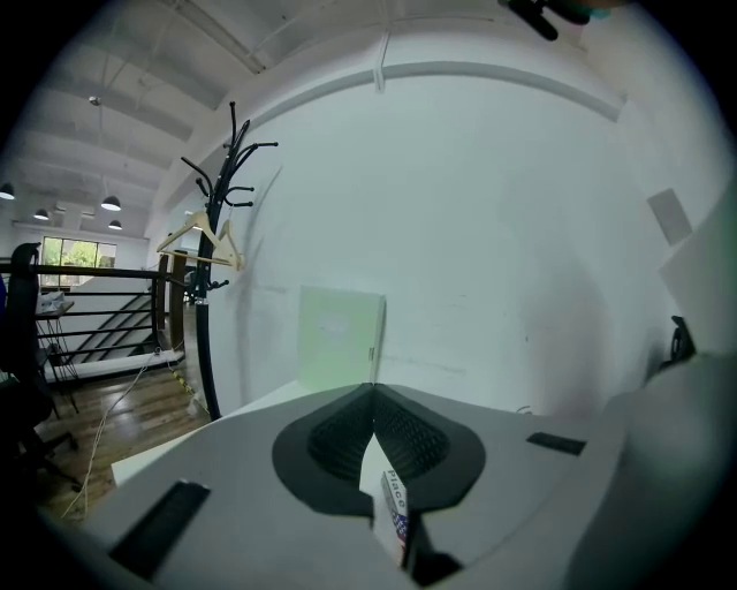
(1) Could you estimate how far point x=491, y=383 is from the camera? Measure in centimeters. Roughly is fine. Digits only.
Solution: 40
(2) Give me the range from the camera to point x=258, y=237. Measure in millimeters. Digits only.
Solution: 689
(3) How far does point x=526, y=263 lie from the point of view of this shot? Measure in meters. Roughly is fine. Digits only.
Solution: 0.38
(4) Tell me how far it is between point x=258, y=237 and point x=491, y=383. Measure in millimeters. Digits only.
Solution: 1029
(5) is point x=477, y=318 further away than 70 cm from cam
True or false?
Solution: false
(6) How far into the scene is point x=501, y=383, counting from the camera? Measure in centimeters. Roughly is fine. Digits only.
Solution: 39
